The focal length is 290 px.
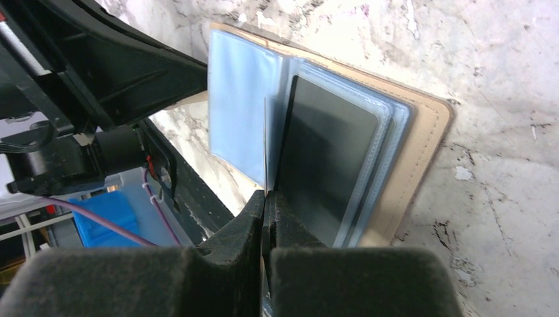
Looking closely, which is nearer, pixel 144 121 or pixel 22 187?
pixel 22 187

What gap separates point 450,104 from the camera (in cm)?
10.4

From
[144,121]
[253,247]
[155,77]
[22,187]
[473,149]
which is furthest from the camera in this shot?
[144,121]

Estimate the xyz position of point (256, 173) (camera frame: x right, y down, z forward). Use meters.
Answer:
(-0.017, 0.009, 0.198)

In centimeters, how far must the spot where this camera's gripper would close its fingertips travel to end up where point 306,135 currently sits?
3.9

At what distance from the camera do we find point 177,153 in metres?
0.35

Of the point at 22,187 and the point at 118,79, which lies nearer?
the point at 118,79

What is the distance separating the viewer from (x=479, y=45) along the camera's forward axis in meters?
0.09

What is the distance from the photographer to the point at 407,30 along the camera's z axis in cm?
10.8

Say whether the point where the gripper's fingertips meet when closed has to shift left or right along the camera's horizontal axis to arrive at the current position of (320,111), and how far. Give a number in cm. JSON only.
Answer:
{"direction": "right", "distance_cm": 2.6}

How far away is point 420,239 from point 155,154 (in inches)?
14.17

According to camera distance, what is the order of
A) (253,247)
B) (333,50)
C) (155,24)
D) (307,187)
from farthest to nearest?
(155,24) > (307,187) > (333,50) > (253,247)

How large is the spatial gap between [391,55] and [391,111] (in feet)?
0.07

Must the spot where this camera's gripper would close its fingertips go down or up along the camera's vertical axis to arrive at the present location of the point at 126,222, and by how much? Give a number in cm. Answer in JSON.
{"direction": "down", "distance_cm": 13.4}

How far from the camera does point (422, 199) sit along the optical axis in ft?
0.40

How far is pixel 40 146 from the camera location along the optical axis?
0.32m

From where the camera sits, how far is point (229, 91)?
7.39 inches

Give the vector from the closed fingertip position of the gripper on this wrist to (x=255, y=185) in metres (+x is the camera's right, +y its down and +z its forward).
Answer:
(-0.014, 0.002, 0.077)

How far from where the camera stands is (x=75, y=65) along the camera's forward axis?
16.9cm

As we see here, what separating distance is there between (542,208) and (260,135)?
0.449 ft

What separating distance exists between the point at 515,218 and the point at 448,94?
4.9cm

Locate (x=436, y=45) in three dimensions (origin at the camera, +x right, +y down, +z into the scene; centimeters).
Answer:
(5.6, -4.1, 10.1)

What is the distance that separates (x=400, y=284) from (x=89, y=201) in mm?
840

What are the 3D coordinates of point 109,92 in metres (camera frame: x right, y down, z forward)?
(-0.114, -0.045, 0.188)

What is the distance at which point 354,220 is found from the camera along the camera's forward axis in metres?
0.15

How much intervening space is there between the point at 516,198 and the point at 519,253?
2.1cm
